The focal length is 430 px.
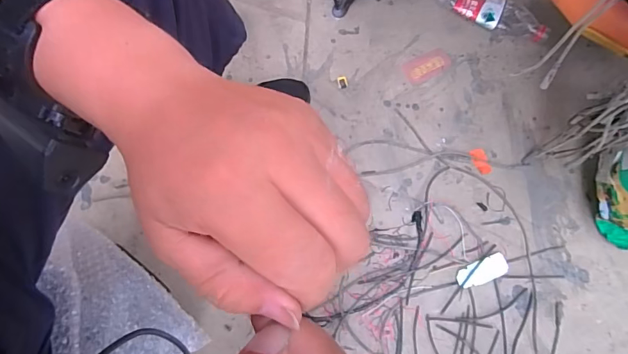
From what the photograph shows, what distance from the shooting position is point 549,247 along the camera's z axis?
0.76 m

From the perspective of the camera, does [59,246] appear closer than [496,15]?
Yes

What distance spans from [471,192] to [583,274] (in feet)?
0.77

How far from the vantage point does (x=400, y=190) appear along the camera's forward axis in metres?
0.78

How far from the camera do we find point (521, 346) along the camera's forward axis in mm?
721

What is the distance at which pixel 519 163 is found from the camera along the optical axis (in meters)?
0.79

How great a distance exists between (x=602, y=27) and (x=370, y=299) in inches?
22.02

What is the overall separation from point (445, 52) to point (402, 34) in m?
0.09

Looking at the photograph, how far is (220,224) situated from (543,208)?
2.533ft

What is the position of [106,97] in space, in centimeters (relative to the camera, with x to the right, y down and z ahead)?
(-8.6, -3.3, 17.7)

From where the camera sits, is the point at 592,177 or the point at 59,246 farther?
the point at 592,177

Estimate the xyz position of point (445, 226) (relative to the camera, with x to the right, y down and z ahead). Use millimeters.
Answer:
(235, 88, 763)

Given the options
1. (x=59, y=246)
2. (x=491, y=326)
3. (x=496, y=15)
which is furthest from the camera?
(x=496, y=15)

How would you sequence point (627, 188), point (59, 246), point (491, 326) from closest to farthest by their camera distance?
point (59, 246) → point (627, 188) → point (491, 326)

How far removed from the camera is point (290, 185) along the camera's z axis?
14.3 cm

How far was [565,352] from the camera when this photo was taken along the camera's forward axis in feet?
2.35

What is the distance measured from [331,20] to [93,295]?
24.97 inches

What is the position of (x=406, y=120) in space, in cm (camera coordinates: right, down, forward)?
(17.4, -10.6, 80.4)

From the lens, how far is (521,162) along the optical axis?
30.92 inches

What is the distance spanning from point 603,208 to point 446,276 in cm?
27.2

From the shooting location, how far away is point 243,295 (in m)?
0.15

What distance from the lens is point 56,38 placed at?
186 mm

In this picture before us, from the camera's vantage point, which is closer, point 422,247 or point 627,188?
point 627,188
